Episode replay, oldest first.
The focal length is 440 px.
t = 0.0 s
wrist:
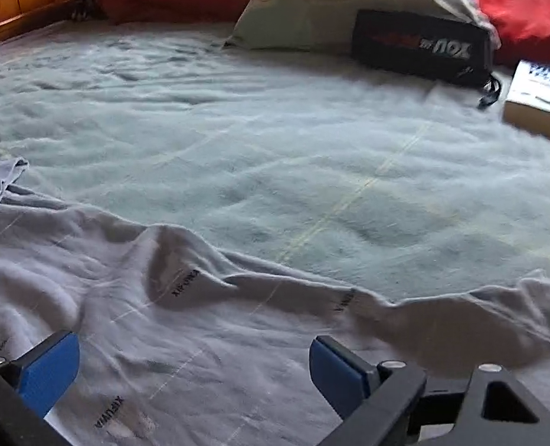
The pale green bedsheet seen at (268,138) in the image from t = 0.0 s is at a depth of 0.410 m.
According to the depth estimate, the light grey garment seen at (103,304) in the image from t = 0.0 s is 0.230 m from the camera.
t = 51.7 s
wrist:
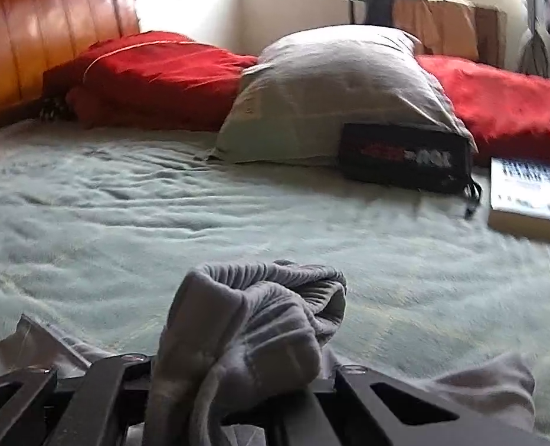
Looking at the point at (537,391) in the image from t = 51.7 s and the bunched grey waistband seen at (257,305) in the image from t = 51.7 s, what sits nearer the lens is the bunched grey waistband seen at (257,305) in the image from t = 51.7 s.
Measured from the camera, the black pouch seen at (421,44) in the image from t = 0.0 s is 0.571 m away.
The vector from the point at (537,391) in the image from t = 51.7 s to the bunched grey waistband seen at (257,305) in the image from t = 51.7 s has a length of 0.284 m.
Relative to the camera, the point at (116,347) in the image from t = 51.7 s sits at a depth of 0.306 m.
